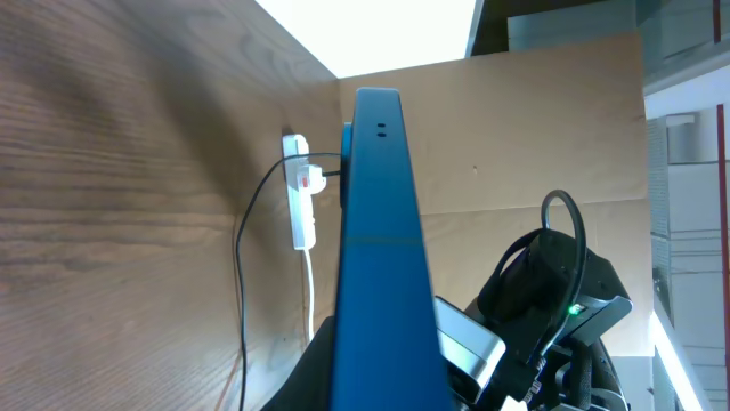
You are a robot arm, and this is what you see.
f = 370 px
What's the 3D distance the spot at pixel (x=26, y=389) to the spot at pixel (x=234, y=234)? Answer in millimetres. Use a full sentence.
Answer:
The Euclidean distance from the spot at pixel (x=26, y=389) to the spot at pixel (x=234, y=234) measures 261 millimeters.
What's the 3D distance the spot at pixel (x=590, y=200) to the spot at pixel (x=120, y=264)? Answer in millimetres. Use a full sentence.
Answer:
The distance separating the spot at pixel (x=590, y=200) and the spot at pixel (x=120, y=264) is roughly 984 millimeters.
Next: the spot at pixel (x=590, y=200) or the spot at pixel (x=26, y=389), which is closer to the camera? Use a full sentence.
Answer:
Depth-wise, of the spot at pixel (x=590, y=200) and the spot at pixel (x=26, y=389), the nearer is the spot at pixel (x=26, y=389).
Is the spot at pixel (x=234, y=234) further away from the camera than the spot at pixel (x=35, y=115)?
Answer:
Yes
Could you estimate how far the spot at pixel (x=676, y=369) is from the camera? Answer in millimetres. Use a full sentence.
Answer:
The spot at pixel (x=676, y=369) is at a depth of 2448 millimeters.
